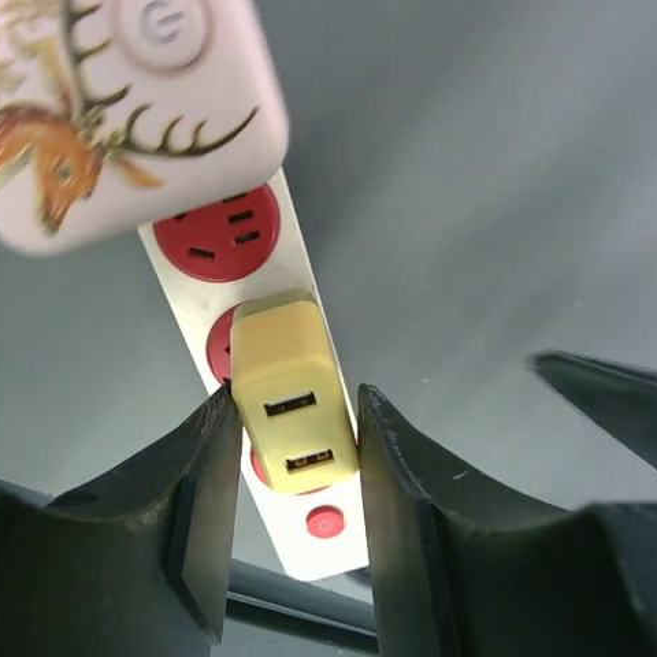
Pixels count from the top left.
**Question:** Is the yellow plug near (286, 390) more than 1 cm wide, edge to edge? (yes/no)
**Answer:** yes

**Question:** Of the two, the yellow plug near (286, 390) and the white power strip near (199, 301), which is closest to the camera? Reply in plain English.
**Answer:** It's the yellow plug.

